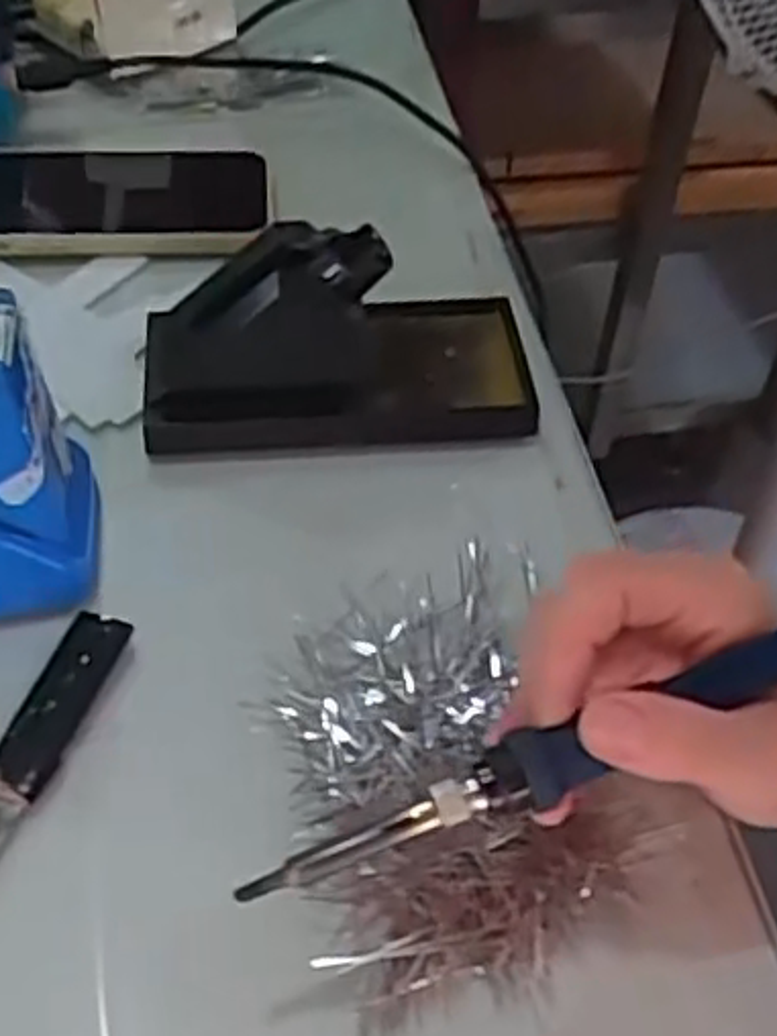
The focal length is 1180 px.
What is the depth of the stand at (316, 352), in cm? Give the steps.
Endpoints: (144, 357), (521, 340)
Physical span ≈ 15.4 cm
Apparent span = √((521 - 144)² + (357 - 340)²) = 377 px
Distance = focal length × physical span / apparent span = 1180 × 15.4 / 377 = 48.2 cm
